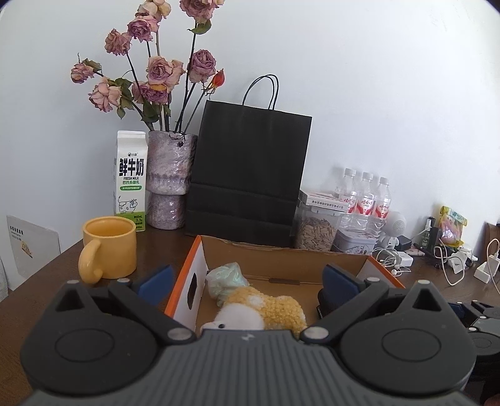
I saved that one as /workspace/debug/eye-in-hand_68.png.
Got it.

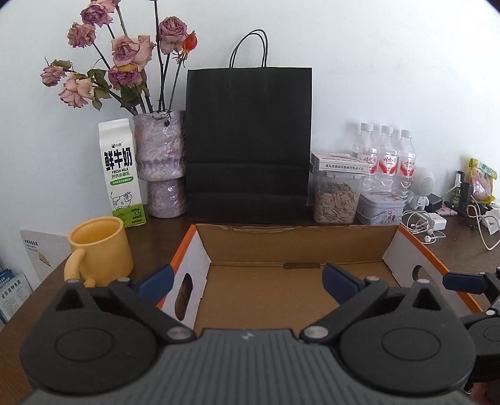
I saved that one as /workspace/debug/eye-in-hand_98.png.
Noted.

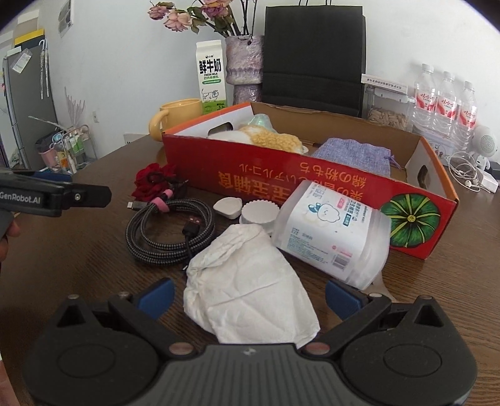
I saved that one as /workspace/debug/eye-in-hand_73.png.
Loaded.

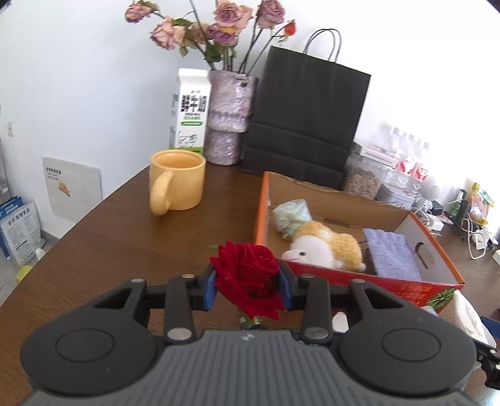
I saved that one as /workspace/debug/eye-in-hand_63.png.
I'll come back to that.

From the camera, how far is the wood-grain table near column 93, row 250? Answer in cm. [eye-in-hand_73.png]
~20.6 cm
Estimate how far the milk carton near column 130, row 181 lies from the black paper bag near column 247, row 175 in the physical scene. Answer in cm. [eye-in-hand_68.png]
~26.5 cm
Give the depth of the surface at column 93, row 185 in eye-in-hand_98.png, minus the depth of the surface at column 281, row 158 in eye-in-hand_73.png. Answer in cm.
40.4 cm
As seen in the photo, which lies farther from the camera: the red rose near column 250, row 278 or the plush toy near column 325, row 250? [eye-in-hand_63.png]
the plush toy
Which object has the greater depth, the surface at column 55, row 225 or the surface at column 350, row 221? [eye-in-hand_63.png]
the surface at column 55, row 225
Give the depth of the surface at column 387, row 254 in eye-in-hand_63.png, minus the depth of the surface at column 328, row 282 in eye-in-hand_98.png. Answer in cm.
17.4 cm
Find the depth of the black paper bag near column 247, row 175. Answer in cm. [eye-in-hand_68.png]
~52.7 cm
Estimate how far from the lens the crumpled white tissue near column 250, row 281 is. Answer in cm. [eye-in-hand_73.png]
~13.2 cm
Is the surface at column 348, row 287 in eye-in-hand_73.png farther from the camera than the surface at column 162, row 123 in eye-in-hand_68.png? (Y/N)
N
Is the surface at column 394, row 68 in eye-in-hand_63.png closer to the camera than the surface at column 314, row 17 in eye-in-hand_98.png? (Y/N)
N
